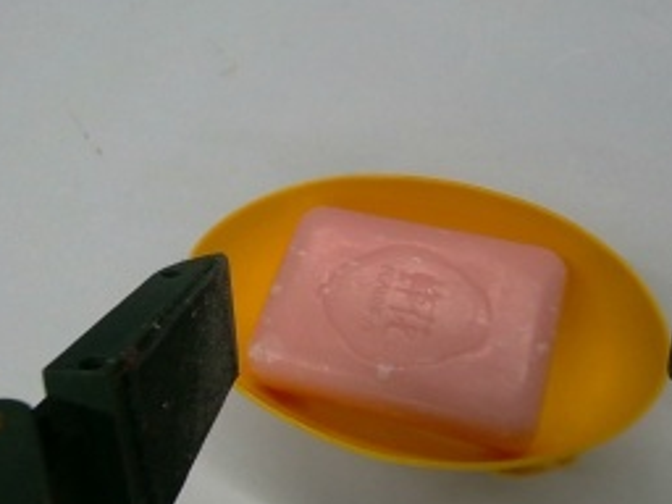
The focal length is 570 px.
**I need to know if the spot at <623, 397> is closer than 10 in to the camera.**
Yes.

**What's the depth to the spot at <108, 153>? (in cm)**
Around 27.5 cm.

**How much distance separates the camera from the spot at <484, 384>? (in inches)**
Around 5.2 in.

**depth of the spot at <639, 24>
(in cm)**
Around 23.9 cm.

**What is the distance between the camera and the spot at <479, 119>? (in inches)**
Around 9.3 in.

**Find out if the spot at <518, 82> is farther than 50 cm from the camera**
No.

